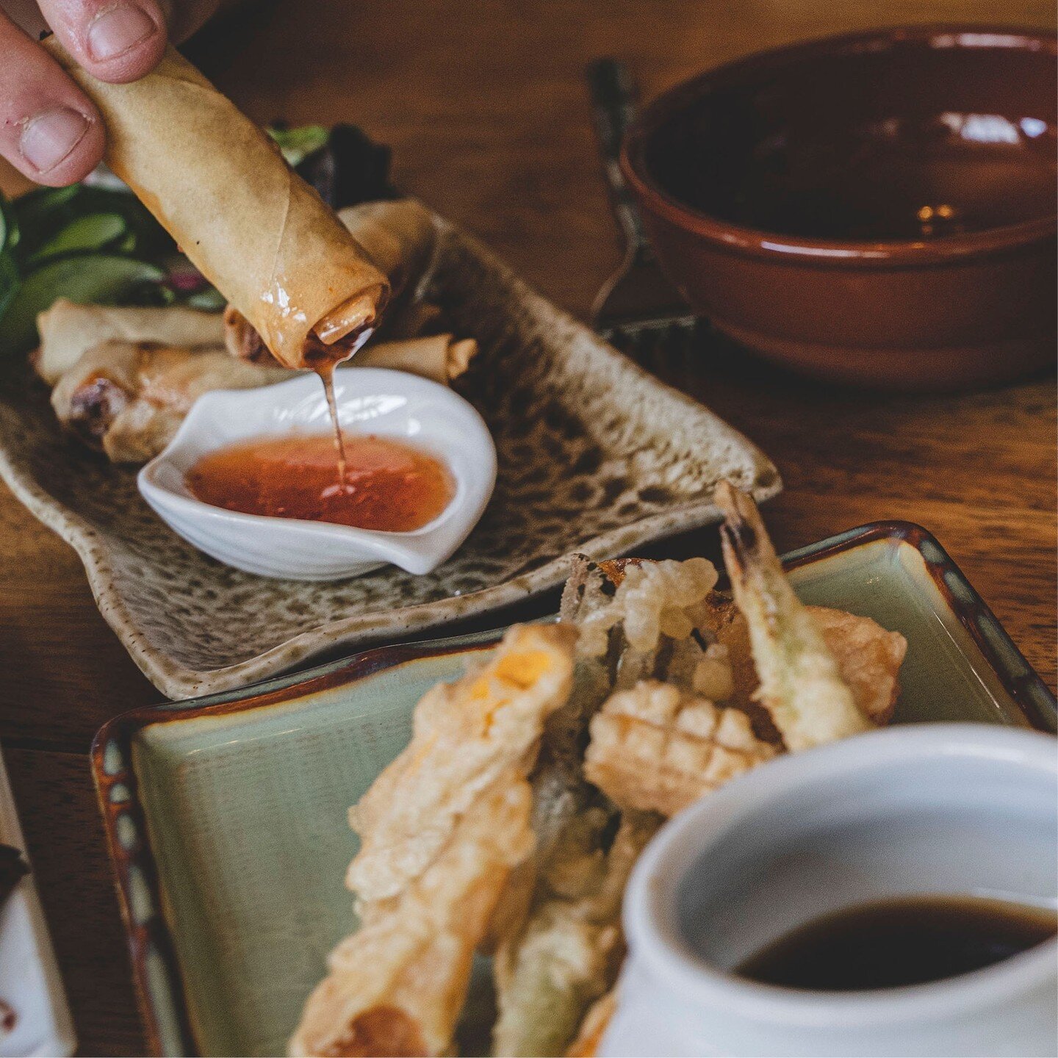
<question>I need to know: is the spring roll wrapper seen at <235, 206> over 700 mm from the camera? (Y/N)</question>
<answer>N</answer>
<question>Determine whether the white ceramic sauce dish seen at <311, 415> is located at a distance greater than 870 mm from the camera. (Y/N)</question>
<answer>N</answer>
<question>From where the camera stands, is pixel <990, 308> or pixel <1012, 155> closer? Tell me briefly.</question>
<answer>That's pixel <990, 308>.</answer>
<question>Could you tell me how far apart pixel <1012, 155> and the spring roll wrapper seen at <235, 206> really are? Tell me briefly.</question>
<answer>About 227 mm, straight-line.</answer>
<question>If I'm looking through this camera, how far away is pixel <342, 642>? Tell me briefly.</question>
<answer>Estimated at 369 mm.</answer>
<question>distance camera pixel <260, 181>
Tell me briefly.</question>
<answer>The camera is 405 mm from pixel <260, 181>.</answer>
